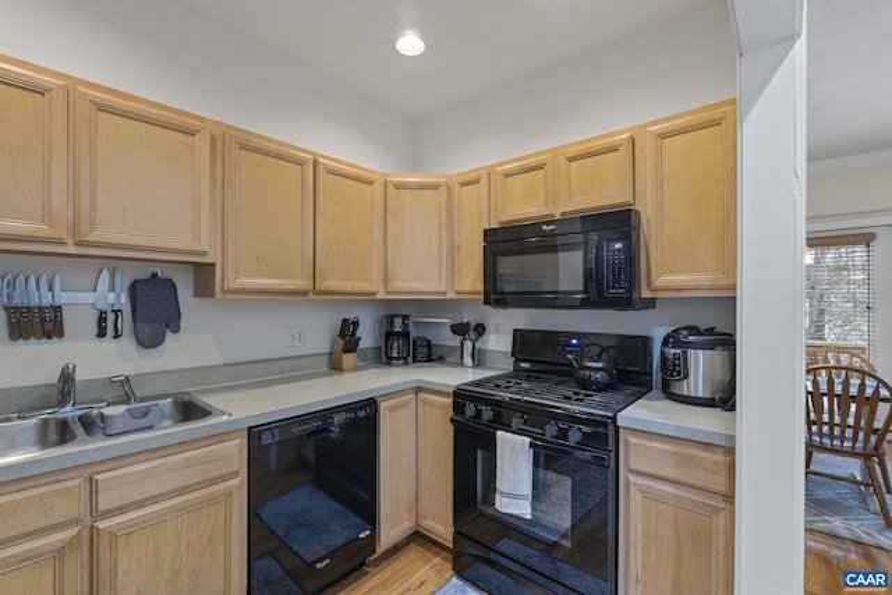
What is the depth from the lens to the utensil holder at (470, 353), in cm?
262.1
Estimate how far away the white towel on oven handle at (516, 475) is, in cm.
171.5
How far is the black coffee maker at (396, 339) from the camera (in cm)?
269.1
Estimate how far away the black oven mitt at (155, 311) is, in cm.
182.9
